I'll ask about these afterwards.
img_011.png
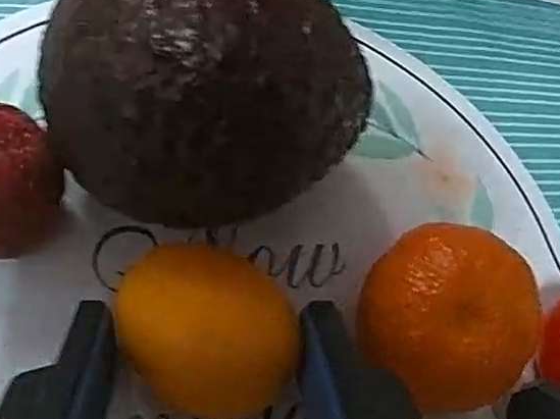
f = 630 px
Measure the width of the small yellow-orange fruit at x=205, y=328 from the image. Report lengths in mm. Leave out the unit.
30
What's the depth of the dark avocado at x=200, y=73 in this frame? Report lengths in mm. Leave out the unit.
105
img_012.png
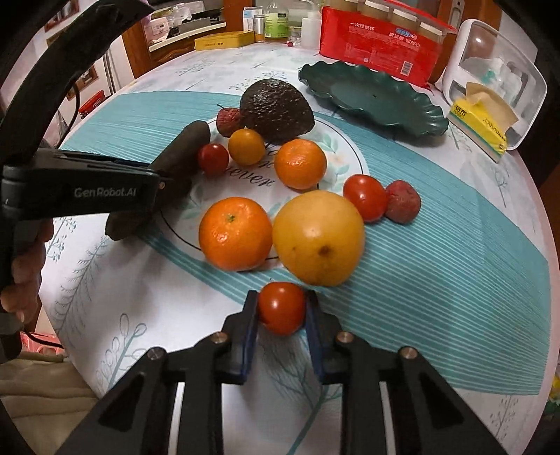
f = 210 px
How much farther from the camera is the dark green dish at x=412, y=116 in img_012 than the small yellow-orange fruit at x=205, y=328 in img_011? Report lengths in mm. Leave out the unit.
131
